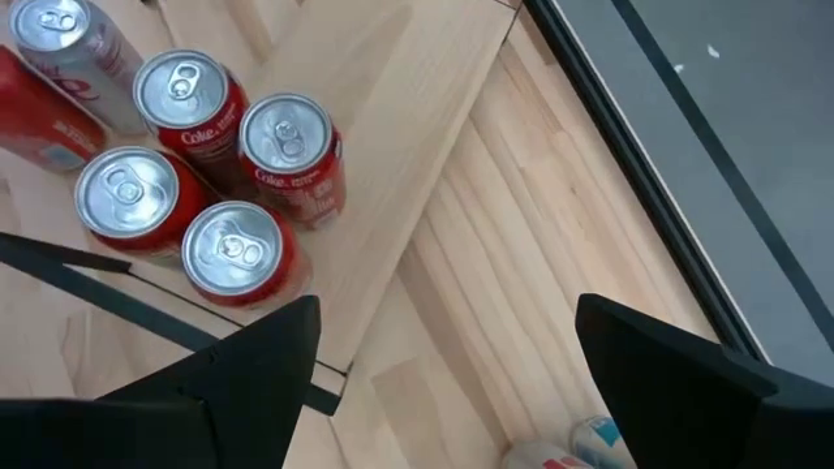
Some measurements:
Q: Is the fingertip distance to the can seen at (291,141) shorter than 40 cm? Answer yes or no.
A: Yes
